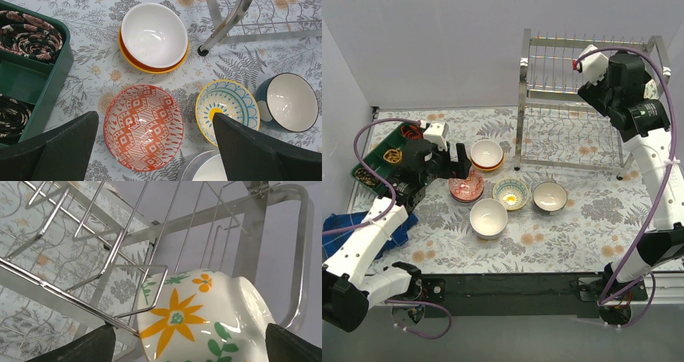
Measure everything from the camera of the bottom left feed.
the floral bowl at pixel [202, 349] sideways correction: right: 0.3 inches
